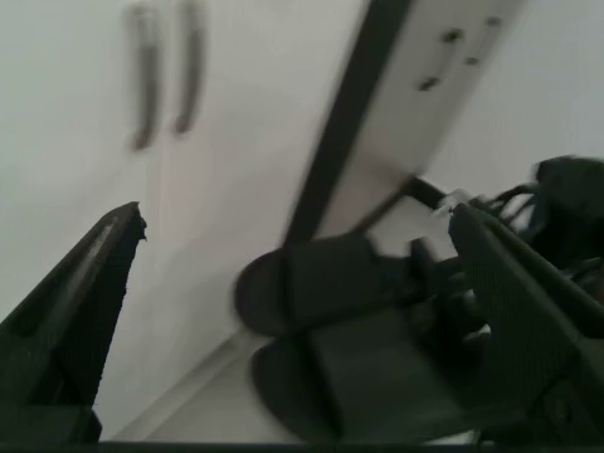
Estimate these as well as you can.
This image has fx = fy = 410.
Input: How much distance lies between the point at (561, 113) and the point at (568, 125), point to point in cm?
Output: 2.9 centimeters.
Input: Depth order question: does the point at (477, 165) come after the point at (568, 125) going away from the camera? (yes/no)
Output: Yes.
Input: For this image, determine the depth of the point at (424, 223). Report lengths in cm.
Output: 115.4 centimeters.
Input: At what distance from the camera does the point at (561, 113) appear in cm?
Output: 95.9 centimeters.
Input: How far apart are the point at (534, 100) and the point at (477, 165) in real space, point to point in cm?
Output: 20.2 centimeters.
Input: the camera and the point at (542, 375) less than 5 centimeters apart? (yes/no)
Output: No.
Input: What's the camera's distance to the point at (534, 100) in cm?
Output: 98.0 centimeters.
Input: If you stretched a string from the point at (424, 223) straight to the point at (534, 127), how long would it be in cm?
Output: 34.2 centimeters.
